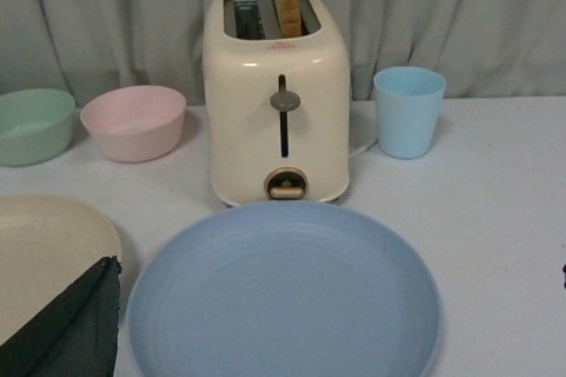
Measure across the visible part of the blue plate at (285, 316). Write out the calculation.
Actual size ≈ 21.9 cm
Edge pixels: (127, 323), (439, 323)
Apparent size = 439 − 127 = 312 px
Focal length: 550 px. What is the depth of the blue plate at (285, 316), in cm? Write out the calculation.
Distance from the camera = focal length × actual size / apparent size = 550 × 21.9 / 312 = 38.6 cm
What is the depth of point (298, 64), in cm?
45.7
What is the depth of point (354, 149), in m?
0.62
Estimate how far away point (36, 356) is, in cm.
7.3
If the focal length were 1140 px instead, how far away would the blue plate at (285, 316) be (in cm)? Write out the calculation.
Distance from the camera = focal length × actual size / apparent size = 1140 × 21.9 / 312 = 80.0 cm
